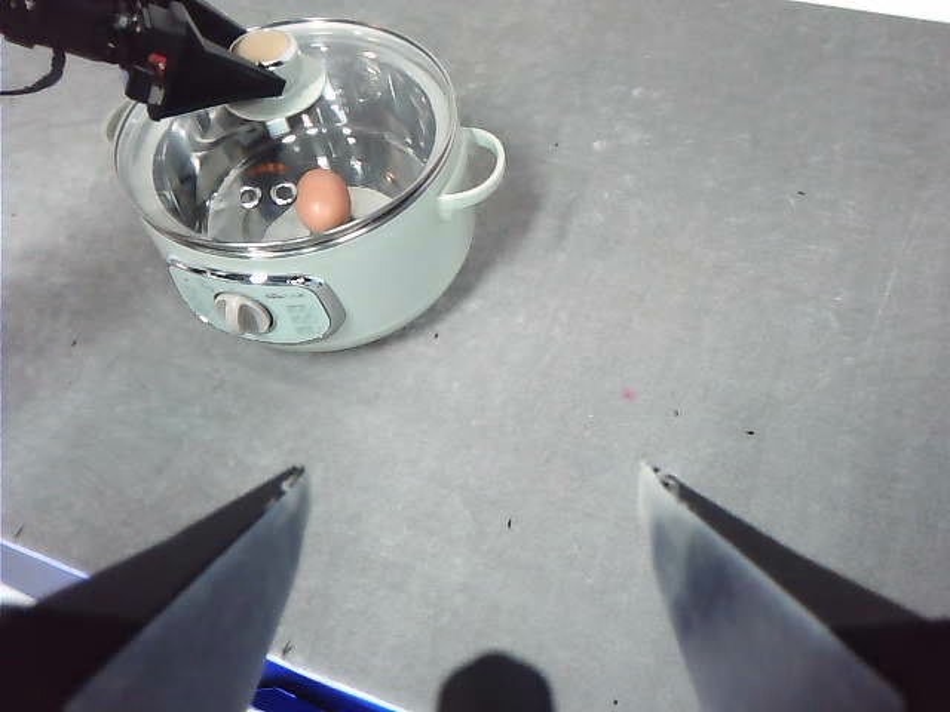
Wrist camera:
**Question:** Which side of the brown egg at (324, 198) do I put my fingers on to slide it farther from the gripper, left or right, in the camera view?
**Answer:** right

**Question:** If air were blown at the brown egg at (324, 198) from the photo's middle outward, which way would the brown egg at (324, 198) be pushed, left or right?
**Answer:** left

